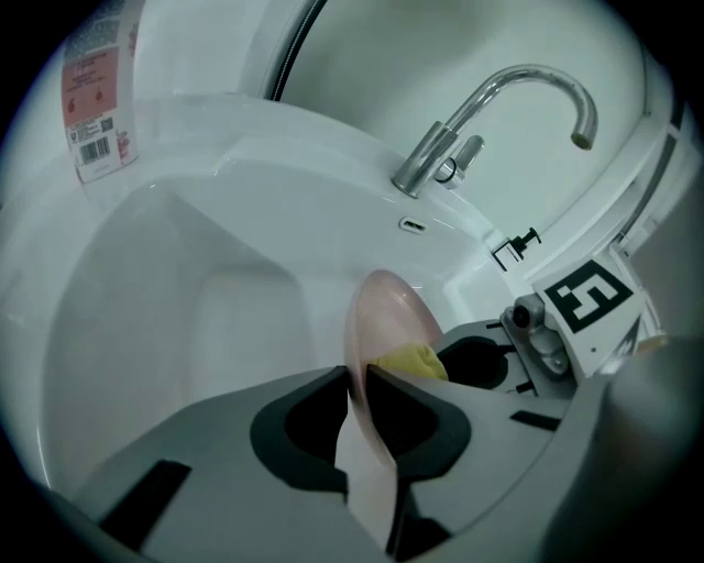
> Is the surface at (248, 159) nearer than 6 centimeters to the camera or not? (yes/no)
No
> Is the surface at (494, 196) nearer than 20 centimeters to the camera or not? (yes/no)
No
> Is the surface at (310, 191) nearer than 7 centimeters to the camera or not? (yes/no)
No
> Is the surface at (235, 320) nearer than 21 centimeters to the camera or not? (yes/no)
Yes
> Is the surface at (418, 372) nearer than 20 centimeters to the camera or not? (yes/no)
Yes
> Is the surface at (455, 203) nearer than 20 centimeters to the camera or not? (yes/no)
No
